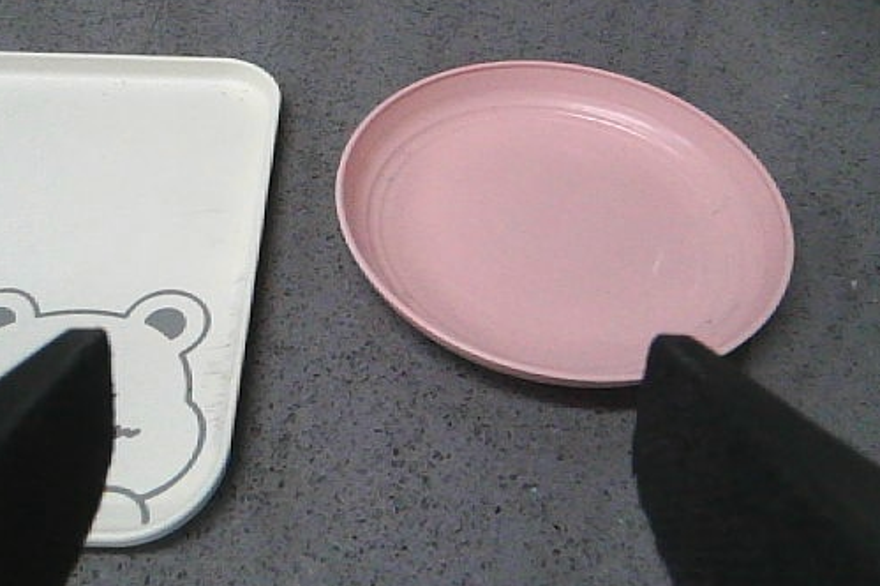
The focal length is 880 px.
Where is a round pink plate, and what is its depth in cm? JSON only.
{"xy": [551, 214], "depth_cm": 41.3}
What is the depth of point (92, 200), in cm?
41.4
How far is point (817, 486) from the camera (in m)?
0.08
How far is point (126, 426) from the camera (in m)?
0.33
